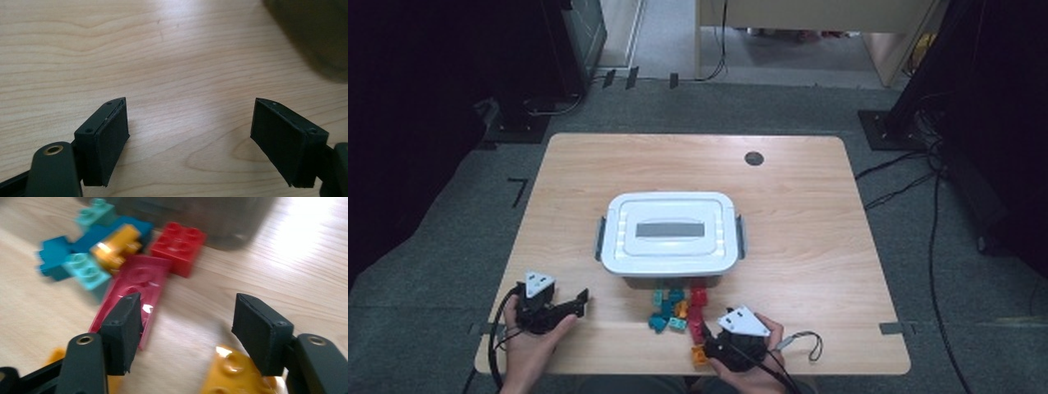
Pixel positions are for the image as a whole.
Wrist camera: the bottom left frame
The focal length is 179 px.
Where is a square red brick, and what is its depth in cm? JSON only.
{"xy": [178, 246], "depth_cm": 12.4}
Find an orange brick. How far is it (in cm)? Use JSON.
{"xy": [229, 371], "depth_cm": 9.2}
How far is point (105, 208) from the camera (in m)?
0.152
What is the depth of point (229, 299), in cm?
12.4
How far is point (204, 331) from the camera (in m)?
0.113
